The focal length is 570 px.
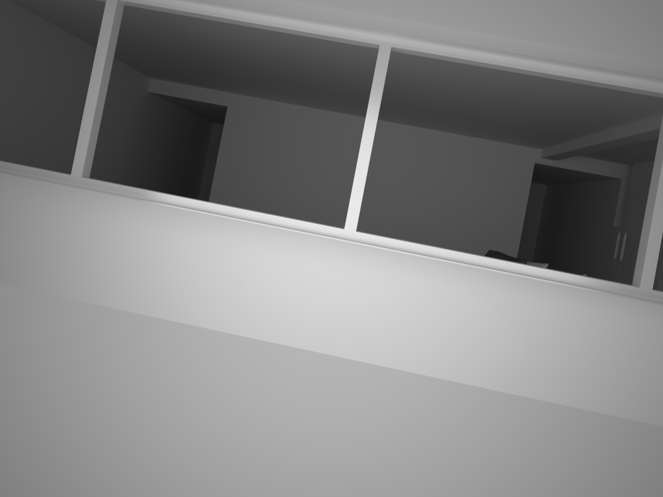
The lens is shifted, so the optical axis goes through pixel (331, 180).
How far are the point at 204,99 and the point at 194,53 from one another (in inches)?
114

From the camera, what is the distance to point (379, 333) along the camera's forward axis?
4.11 meters

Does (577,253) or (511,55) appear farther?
(577,253)

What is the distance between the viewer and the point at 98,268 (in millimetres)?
4269

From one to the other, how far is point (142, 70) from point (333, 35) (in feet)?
19.9

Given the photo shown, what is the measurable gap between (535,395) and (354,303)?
1.42 meters

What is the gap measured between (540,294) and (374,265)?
1190 mm

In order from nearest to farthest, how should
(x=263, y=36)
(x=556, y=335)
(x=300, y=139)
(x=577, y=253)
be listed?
(x=556, y=335), (x=263, y=36), (x=300, y=139), (x=577, y=253)

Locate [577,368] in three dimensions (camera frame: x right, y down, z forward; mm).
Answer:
(1725, 1324, 4003)

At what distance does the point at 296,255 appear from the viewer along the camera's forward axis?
417cm

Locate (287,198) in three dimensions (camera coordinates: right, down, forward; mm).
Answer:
(-736, 307, 9600)

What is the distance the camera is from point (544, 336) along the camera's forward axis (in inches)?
159

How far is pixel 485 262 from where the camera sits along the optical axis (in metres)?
3.76

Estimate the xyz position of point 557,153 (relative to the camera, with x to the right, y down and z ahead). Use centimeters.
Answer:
(336, -40, 847)

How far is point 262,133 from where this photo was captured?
966 centimetres

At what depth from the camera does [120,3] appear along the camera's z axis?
4.06 meters

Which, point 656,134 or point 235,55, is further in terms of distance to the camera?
point 235,55

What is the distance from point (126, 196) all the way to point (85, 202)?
2.19ft

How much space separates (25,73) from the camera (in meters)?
6.46

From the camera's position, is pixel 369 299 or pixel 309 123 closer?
pixel 369 299

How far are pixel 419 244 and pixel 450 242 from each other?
5785 millimetres

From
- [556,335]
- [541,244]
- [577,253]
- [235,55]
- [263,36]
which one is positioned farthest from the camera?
[541,244]

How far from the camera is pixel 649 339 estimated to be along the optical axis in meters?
3.98
